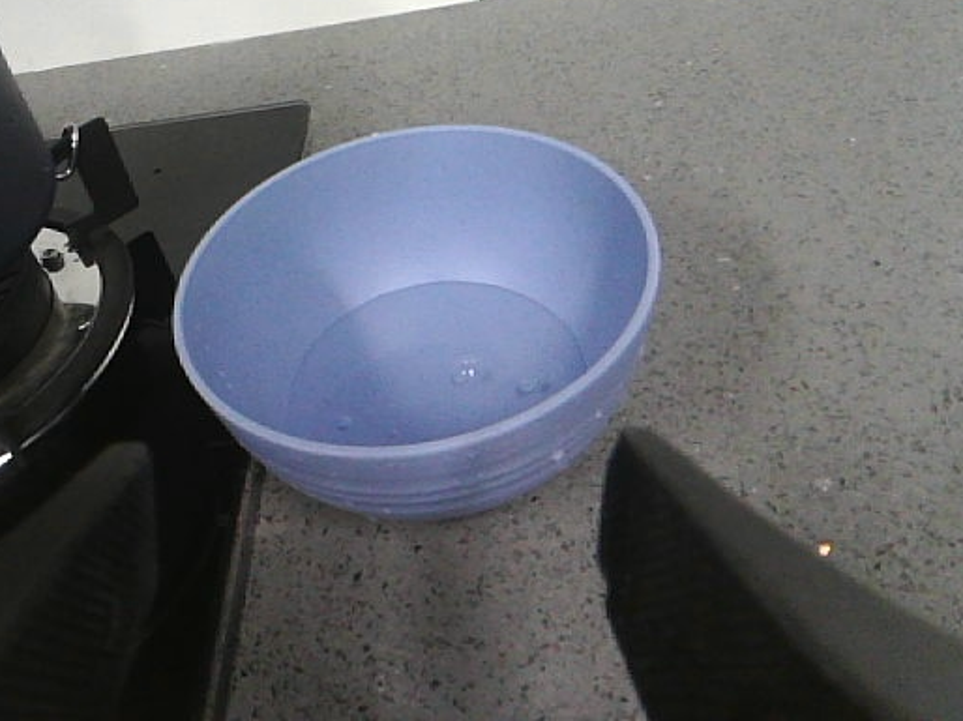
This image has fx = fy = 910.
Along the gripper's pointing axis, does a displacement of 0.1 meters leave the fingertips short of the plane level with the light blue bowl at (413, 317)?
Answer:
yep
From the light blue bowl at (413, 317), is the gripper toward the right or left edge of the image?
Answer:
left
